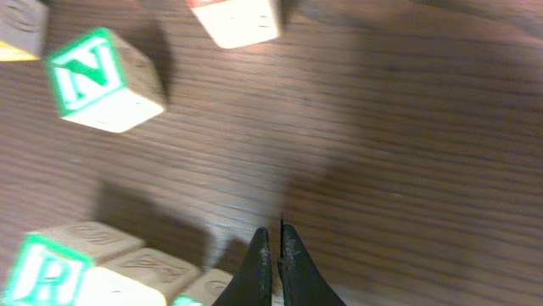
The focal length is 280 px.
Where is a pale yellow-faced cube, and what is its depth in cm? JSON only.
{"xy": [142, 279], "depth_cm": 9.5}
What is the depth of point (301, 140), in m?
0.12
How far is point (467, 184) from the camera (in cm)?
10.5
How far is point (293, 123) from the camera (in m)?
0.12
